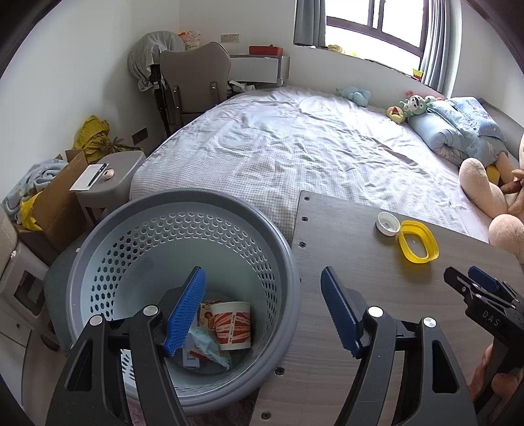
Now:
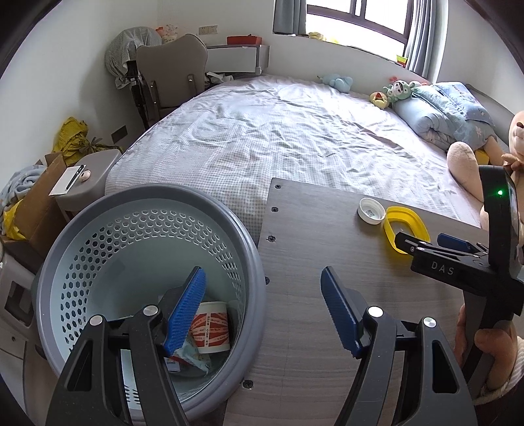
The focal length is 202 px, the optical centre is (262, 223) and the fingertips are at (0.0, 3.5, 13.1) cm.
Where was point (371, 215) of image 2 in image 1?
[387, 227]
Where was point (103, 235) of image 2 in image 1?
[138, 233]
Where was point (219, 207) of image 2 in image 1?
[256, 213]
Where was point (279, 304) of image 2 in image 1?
[308, 301]
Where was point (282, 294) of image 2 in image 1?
[311, 292]
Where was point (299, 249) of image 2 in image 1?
[325, 254]
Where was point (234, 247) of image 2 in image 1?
[271, 251]
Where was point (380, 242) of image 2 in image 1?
[395, 251]
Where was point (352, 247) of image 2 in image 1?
[370, 255]
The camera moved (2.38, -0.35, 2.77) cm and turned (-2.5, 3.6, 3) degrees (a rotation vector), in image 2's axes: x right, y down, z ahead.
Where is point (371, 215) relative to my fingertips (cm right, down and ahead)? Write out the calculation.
Match in image 1: (387, 227)
Lens distortion: too large to triangulate
Depth ≈ 24.3 cm
Right of the camera ≈ 14.5 cm
Down from the camera ≈ -1.1 cm
From the fingertips = (right, down, depth) - fingertips = (14.5, -1.1, 24.3) - (0.0, 3.5, 13.1) = (14.5, -4.6, 11.2) cm
Would the fingertips close on that exact spot? no
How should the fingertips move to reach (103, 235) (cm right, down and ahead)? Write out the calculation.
Match in image 1: (138, 233)
Lens distortion: too large to triangulate
Depth ≈ 21.7 cm
Right of the camera ≈ -22.2 cm
Down from the camera ≈ 1.7 cm
From the fingertips = (right, down, depth) - fingertips = (-22.2, 1.7, 21.7) - (0.0, 3.5, 13.1) = (-22.2, -1.8, 8.6) cm
Would the fingertips close on that exact spot? no
